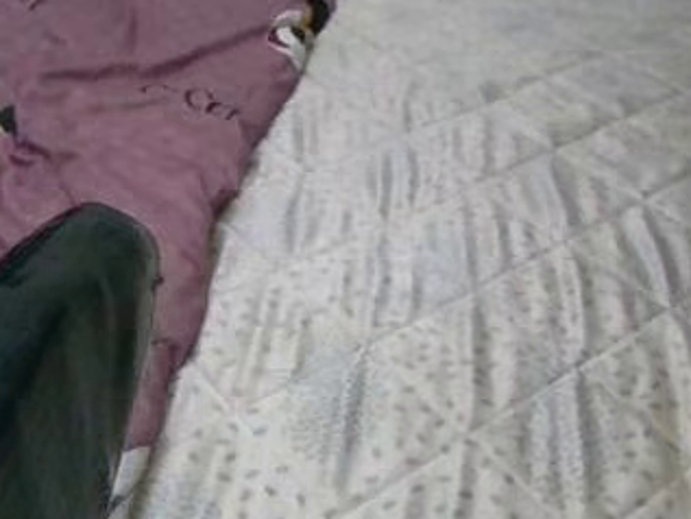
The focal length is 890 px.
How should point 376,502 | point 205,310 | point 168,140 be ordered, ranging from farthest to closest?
point 168,140 > point 205,310 > point 376,502

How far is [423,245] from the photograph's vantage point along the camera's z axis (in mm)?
679

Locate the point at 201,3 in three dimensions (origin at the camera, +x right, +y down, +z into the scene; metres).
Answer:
(-0.148, -0.264, 0.910)

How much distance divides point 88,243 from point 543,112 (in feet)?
2.566

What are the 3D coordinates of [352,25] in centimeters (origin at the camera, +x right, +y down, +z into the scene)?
(0.7, -25.3, 94.9)

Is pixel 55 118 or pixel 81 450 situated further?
pixel 55 118

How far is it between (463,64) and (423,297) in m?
0.346

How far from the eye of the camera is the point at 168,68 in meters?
0.810

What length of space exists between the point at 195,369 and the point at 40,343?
519 mm

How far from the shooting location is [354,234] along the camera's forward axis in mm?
686

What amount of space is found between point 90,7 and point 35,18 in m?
0.054

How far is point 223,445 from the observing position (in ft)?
1.765

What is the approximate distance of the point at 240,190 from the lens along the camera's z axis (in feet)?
2.371

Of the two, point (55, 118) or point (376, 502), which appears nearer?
point (376, 502)

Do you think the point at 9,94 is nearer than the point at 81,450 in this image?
No

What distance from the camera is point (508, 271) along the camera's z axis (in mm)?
658

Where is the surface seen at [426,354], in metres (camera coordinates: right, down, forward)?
(0.054, 0.063, 0.595)

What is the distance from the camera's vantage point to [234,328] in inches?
24.01

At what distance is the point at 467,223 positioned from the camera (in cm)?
69.9

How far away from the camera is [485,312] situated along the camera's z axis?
0.626 m

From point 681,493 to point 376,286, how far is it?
243 mm

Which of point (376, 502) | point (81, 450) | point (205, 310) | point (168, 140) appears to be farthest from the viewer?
point (168, 140)

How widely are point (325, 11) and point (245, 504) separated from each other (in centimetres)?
60.5
